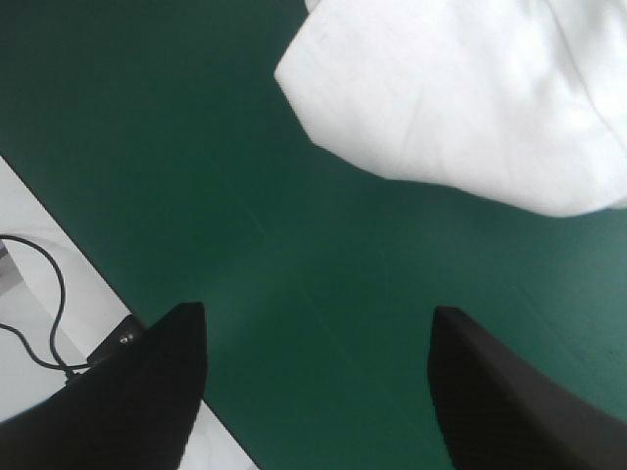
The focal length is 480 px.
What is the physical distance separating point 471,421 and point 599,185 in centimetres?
8.8

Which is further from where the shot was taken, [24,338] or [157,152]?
[24,338]

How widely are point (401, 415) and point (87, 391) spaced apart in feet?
0.52

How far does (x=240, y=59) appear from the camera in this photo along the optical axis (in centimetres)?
18.9

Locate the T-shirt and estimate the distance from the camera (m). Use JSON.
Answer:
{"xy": [461, 99], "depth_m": 0.153}

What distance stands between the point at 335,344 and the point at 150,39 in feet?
0.49

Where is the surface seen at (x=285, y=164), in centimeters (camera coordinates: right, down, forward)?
(-1.1, -1.9, 19.5)

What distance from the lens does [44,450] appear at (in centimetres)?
6.1

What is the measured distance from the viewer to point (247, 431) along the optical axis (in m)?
0.24

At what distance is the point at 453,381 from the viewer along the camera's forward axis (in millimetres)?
104

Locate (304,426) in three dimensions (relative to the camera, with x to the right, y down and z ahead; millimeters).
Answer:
(-4, 100, 228)

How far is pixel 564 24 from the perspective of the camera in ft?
0.46

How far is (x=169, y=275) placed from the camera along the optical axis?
0.764 ft

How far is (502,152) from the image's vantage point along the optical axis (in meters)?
0.15

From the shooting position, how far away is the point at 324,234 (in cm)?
19.6

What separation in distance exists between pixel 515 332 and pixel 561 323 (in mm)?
16

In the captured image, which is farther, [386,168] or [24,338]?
[24,338]

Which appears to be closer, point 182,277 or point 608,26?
point 608,26

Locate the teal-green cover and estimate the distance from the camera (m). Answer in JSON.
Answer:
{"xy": [293, 224], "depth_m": 0.201}
